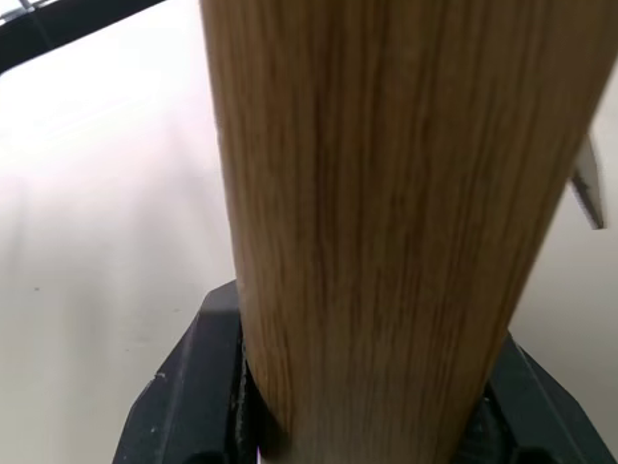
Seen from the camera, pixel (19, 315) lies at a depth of 0.25 m.
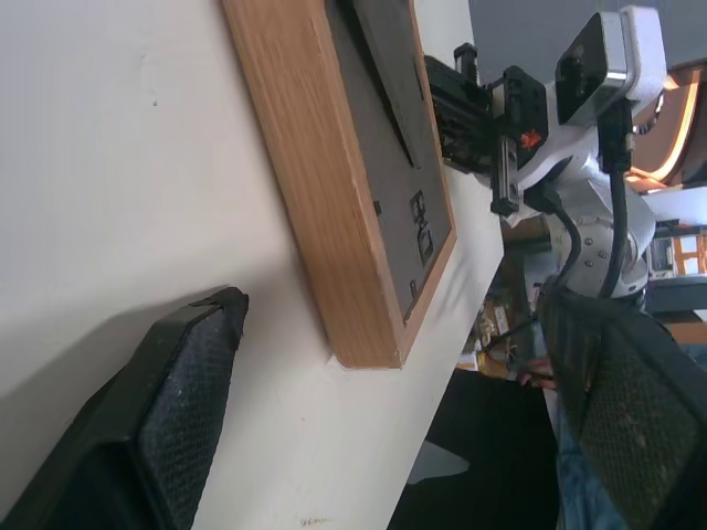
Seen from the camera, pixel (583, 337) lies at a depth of 0.08 m.
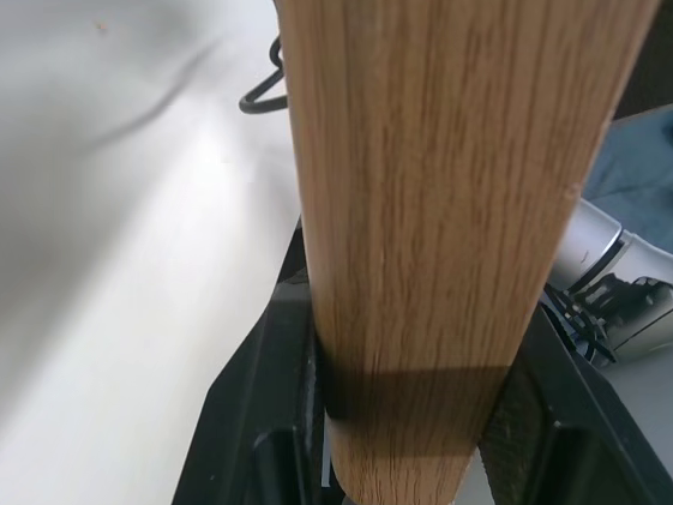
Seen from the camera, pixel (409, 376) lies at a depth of 0.07 m.
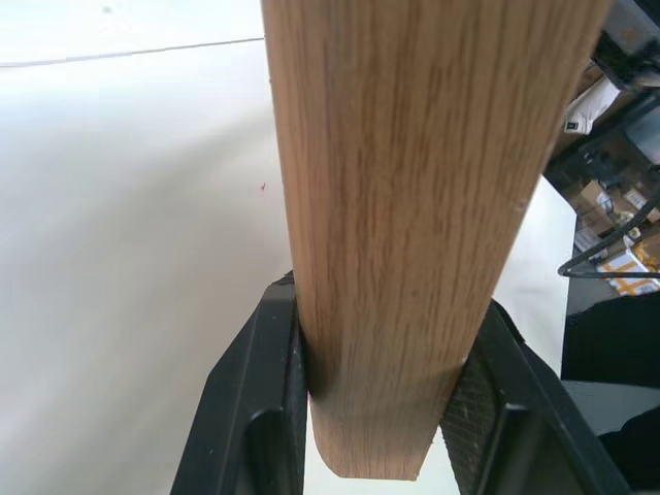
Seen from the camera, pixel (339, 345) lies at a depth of 0.07 m.
